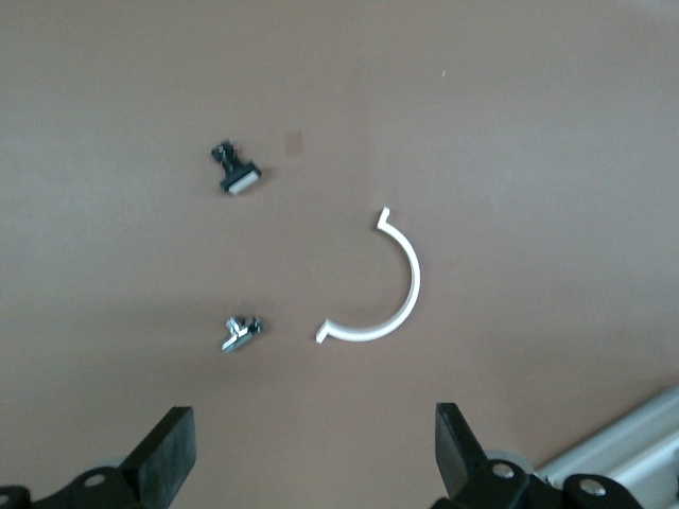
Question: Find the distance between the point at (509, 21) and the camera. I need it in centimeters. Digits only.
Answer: 53.1

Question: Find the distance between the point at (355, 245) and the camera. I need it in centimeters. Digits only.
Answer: 54.8

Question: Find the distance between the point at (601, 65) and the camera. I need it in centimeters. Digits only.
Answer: 53.7

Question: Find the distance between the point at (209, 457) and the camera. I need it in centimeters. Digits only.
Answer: 56.7

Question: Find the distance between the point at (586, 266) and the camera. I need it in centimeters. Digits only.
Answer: 55.6

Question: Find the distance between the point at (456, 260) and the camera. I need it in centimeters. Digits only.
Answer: 55.2

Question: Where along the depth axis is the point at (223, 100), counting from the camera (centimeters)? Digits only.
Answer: 53.1

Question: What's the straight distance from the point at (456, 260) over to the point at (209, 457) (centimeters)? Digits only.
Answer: 43.5

